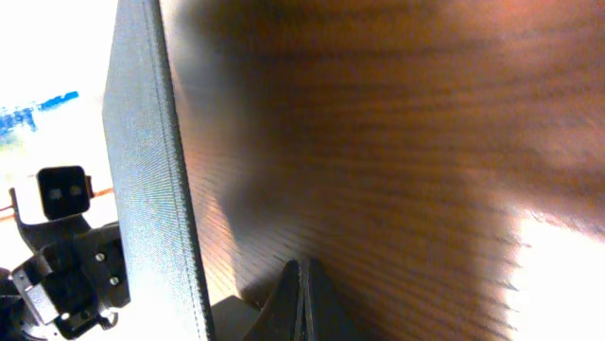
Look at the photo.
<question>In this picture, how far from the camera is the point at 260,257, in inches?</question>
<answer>8.6 in</answer>
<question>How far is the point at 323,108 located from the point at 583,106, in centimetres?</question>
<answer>8.3 cm</answer>
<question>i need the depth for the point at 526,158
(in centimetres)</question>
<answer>7.9 cm</answer>
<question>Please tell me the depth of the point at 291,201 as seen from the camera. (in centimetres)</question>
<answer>16.9 cm</answer>
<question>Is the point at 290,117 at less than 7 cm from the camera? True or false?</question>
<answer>false</answer>
